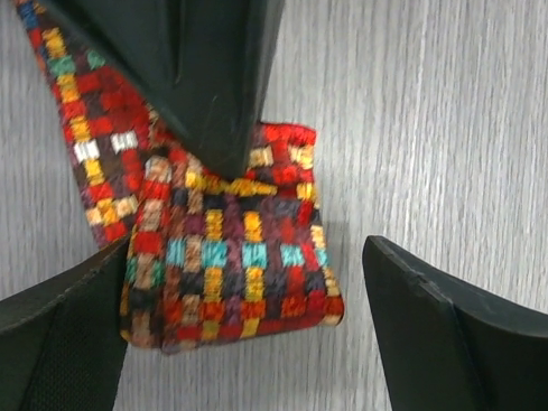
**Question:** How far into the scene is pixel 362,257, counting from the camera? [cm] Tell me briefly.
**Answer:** The estimated depth of pixel 362,257 from the camera is 16.9 centimeters.

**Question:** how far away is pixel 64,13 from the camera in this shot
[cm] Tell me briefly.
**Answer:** Pixel 64,13 is at a depth of 10.0 centimeters.

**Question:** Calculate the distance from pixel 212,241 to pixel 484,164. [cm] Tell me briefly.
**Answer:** The direct distance between pixel 212,241 and pixel 484,164 works out to 11.1 centimeters.

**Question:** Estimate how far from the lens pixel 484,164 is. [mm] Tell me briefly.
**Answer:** Pixel 484,164 sits 170 millimeters from the camera.

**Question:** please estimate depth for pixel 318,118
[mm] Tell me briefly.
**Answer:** The z-distance from the camera to pixel 318,118 is 161 millimeters.

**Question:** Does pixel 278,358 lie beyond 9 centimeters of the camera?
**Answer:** Yes

